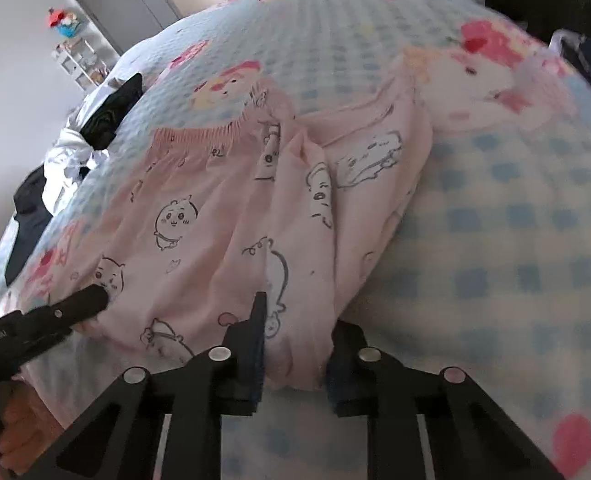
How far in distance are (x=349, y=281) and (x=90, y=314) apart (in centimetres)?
16.2

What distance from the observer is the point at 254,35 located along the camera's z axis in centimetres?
40.3

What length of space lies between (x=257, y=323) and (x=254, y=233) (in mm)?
58

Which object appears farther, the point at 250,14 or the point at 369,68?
the point at 250,14

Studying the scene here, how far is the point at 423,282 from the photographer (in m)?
0.111

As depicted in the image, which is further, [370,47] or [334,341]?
[370,47]

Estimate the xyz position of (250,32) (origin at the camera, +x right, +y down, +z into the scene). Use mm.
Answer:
(-84, -394, 426)

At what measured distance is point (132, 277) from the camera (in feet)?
0.516

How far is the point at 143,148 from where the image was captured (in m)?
0.312

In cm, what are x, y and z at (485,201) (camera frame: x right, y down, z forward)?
(9.4, -1.8, 11.4)

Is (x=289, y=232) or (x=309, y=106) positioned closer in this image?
(x=289, y=232)

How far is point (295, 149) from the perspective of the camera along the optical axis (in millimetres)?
147

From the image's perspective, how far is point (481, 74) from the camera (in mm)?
161

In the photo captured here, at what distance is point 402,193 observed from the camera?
0.389 ft

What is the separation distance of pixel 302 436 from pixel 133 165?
1.048ft

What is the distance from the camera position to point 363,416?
0.093 m

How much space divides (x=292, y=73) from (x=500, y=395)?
1.008 ft
